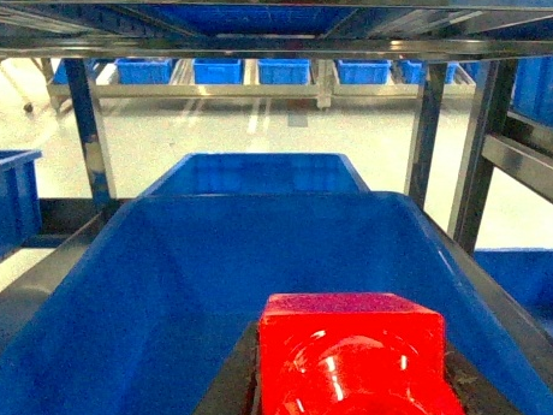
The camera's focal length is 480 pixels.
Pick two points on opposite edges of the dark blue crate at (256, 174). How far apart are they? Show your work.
True size ≈ 33.8 cm
Endpoints: (165, 174), (357, 174)
Size in pixels = 357 − 165 = 192 px
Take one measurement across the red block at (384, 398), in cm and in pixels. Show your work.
True size ≈ 2.9 cm
Endpoints: (262, 398), (456, 398)
Size in pixels = 456 − 262 = 194 px
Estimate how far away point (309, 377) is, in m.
0.070
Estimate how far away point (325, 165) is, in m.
1.022
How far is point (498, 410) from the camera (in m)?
0.071
